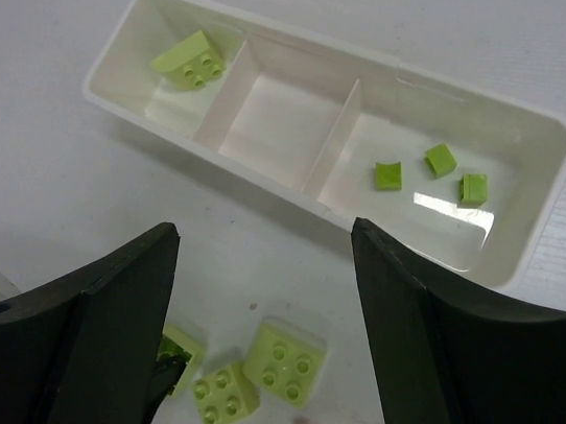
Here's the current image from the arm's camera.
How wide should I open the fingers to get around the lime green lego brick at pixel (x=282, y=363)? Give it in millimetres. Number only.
46
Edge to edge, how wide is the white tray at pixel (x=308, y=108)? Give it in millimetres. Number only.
97
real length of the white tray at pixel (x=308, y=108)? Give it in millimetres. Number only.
293
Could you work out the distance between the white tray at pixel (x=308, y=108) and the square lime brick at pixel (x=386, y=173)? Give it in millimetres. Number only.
77
